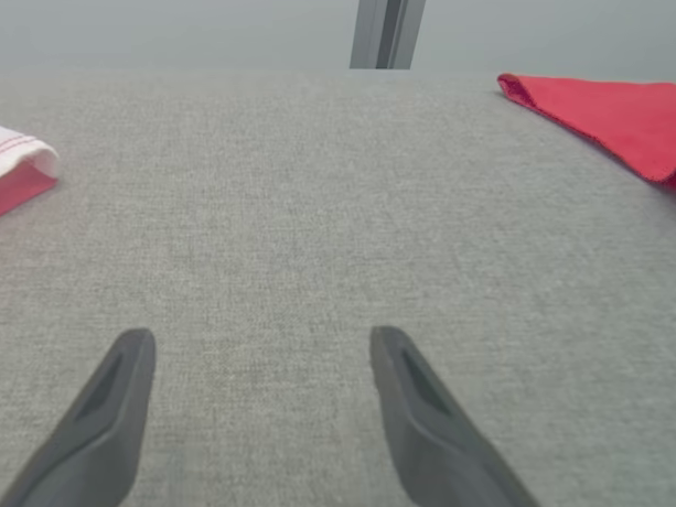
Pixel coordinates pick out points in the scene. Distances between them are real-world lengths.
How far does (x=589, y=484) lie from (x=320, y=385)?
65 mm

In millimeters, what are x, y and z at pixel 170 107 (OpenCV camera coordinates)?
(-83, -72, 265)

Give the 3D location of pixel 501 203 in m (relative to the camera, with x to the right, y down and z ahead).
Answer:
(0.059, -0.018, 0.211)

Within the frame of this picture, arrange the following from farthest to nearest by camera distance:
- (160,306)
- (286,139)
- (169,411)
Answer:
(286,139)
(160,306)
(169,411)

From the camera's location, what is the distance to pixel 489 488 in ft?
0.228

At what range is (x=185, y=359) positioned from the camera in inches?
5.34

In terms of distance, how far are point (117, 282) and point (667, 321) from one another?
16.2 centimetres

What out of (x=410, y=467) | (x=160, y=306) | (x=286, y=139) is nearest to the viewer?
(x=410, y=467)

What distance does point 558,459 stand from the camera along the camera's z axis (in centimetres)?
12.8

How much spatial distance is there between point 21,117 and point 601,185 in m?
0.256

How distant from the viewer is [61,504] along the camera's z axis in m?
0.060

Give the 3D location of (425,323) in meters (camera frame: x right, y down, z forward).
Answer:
(0.024, 0.020, 0.156)

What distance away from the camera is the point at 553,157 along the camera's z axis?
247 millimetres

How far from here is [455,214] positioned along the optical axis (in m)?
0.201

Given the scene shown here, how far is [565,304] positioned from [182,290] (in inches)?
4.47

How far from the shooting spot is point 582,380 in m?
0.146

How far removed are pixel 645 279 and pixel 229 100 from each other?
0.647 ft

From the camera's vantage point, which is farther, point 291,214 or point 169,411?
point 291,214

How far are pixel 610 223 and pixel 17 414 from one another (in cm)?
20.1

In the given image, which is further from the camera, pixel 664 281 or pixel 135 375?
pixel 664 281

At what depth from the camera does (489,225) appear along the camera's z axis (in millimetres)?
198

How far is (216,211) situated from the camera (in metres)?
0.189

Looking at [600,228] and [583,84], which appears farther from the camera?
[583,84]
